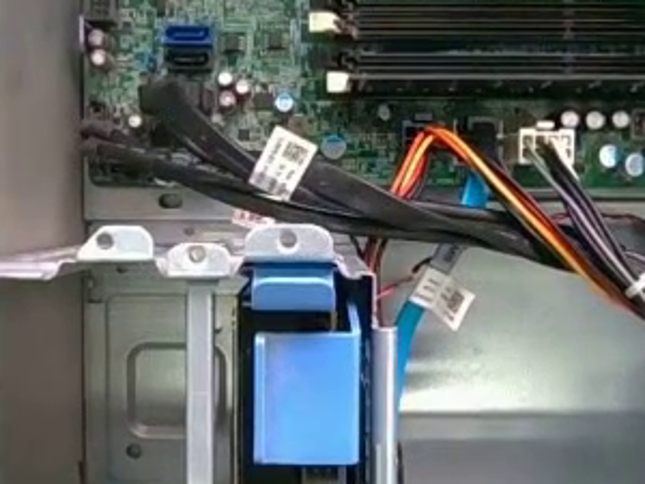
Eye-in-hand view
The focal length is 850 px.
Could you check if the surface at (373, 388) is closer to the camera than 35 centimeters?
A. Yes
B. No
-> A
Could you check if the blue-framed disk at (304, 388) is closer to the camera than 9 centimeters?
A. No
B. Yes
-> A
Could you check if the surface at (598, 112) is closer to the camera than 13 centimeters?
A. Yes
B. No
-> B
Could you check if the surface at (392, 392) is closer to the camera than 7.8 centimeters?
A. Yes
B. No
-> B
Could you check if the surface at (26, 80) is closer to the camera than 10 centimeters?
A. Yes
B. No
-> B
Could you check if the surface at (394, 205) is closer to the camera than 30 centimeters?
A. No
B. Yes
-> B
